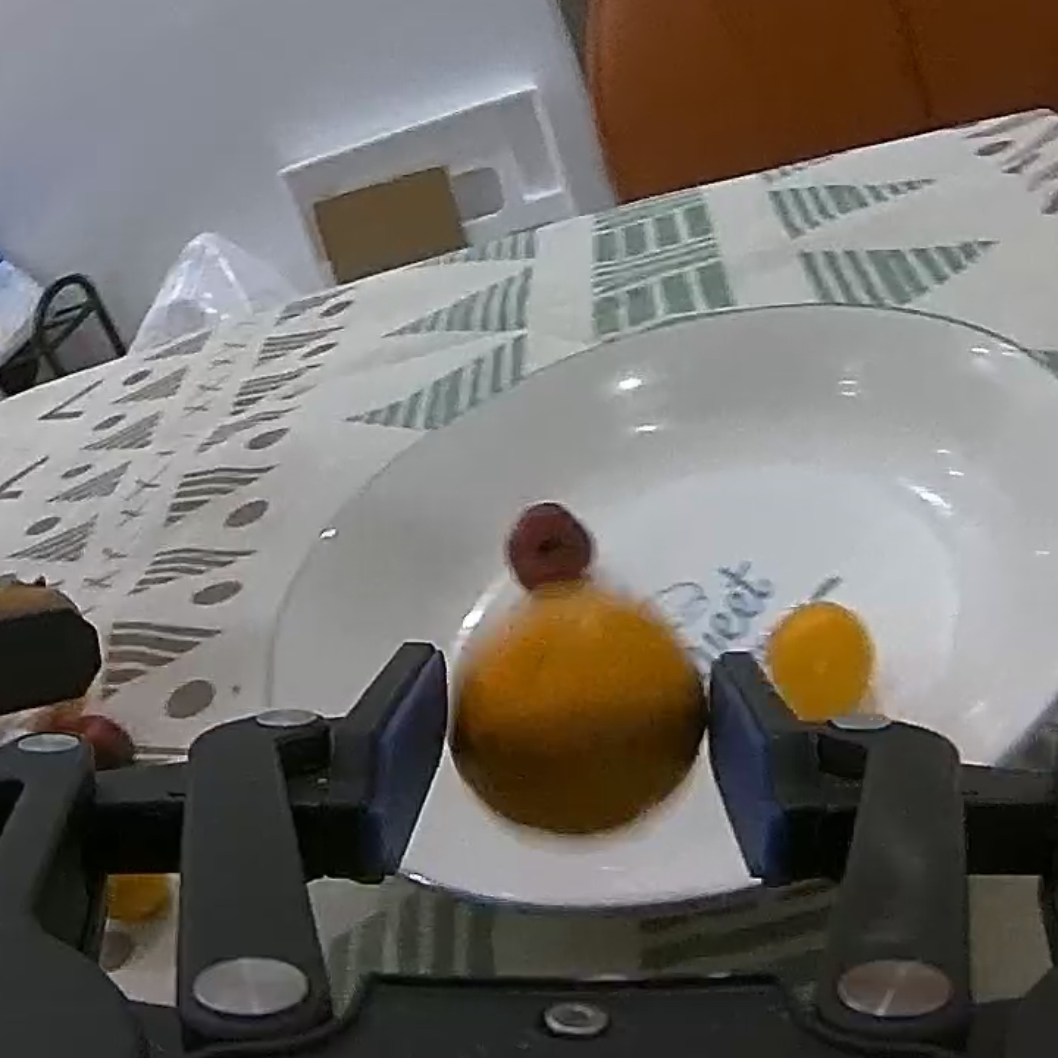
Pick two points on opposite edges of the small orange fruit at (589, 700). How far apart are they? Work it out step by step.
Physical size ≈ 3.0 cm
Edges: (486, 803), (665, 625)
Apparent size = √((665 − 486)² + (803 − 625)²) = 252 px
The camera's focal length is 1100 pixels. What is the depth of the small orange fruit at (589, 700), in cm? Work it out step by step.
Distance = focal length × physical size / apparent size = 1100 × 3.0 / 252 = 13.1 cm
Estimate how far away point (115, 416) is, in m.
0.532
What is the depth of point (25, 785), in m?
0.078
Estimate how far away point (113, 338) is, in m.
1.952
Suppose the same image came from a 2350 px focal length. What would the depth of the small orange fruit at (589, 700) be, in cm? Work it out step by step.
Distance = focal length × physical size / apparent size = 2350 × 3.0 / 252 = 28.0 cm
